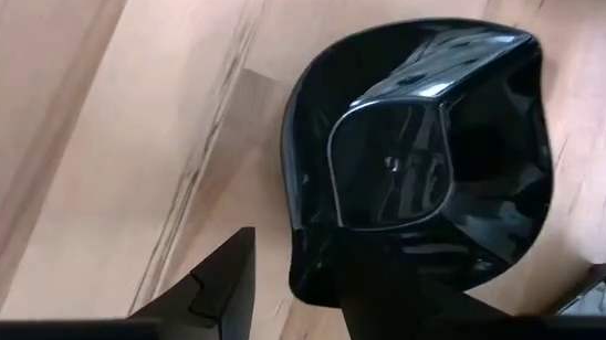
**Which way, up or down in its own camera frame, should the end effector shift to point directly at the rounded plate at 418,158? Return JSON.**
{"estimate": "up"}

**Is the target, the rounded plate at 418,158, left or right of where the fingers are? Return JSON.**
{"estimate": "right"}

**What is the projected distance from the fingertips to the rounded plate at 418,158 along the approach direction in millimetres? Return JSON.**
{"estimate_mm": 9}

